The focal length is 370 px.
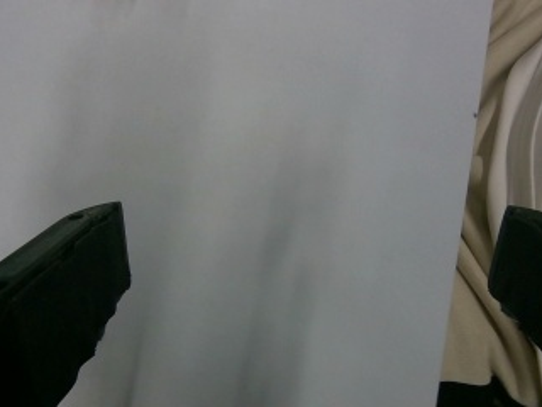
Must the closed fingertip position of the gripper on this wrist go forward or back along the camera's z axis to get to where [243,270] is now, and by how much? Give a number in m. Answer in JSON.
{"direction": "forward", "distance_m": 0.071}

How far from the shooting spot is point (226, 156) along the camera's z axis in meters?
0.188

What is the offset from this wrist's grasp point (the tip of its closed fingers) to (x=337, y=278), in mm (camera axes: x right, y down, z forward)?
(24, 31, 74)

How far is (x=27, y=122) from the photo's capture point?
183mm

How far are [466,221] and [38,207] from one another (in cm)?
25.6

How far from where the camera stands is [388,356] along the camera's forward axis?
18.7cm

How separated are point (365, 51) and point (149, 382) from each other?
201 mm

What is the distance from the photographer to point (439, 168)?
195 mm

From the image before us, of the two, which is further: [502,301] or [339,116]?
[339,116]

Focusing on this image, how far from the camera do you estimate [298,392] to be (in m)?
0.183

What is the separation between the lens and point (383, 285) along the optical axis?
0.620ft

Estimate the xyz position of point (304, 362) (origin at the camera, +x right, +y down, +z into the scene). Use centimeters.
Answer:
(1.7, 8.0, 18.4)

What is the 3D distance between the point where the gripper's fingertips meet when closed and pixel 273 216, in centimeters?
7.5

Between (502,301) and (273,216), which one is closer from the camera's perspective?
(502,301)

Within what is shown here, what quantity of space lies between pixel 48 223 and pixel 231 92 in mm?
111

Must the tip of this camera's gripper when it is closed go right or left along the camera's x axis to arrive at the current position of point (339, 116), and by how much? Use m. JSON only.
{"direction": "right", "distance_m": 0.025}

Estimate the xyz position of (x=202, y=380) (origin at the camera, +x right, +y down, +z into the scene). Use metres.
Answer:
(-0.034, 0.087, 0.180)

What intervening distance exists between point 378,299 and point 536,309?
0.116 m

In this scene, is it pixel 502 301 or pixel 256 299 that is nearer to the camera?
pixel 502 301

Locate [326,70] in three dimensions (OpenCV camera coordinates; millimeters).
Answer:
(29, -70, 194)

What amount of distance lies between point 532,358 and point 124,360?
248 mm

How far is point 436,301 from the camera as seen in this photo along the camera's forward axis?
190 mm

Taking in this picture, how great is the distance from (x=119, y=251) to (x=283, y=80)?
0.450 ft

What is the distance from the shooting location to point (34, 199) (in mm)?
180

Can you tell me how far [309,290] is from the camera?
18.6 cm
